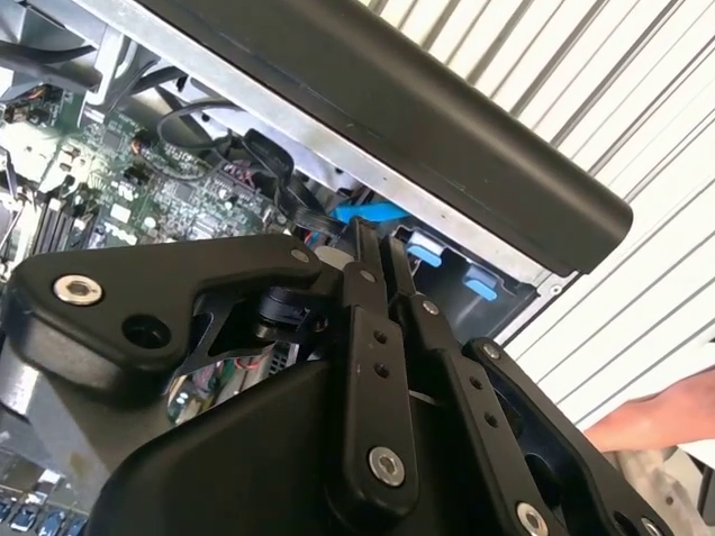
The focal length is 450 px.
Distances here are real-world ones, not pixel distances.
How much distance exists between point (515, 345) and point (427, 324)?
1.071 ft

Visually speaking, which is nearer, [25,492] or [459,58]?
[459,58]

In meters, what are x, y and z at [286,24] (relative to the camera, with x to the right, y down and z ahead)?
(-0.023, -0.079, 0.142)

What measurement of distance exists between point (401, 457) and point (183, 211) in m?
0.32

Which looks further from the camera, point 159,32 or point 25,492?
point 25,492

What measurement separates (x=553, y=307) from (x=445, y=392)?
13.30 inches

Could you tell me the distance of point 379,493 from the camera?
6.1 cm

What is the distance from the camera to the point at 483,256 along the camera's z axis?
0.19 m

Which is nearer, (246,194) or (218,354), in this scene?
(218,354)

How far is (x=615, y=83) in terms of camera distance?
0.975 feet

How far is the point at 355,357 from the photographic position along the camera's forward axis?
0.09 m

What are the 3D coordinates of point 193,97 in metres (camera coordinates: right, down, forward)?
(-0.083, -0.087, 0.225)

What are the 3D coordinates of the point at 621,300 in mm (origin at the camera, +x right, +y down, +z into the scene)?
(229, 28, 385)

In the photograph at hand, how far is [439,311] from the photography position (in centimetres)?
12.9

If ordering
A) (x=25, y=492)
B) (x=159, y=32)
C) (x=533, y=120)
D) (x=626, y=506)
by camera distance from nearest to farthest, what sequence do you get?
(x=626, y=506), (x=159, y=32), (x=533, y=120), (x=25, y=492)

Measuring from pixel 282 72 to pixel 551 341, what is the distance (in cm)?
35.8

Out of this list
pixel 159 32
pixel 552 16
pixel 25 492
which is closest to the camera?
pixel 159 32

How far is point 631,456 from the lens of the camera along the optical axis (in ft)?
2.39

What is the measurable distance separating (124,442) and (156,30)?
136 mm

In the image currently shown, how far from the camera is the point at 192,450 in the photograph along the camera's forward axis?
0.06 m

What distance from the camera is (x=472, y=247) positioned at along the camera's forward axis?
18.4cm

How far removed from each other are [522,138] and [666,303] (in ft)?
1.02

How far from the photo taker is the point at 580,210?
0.17 metres
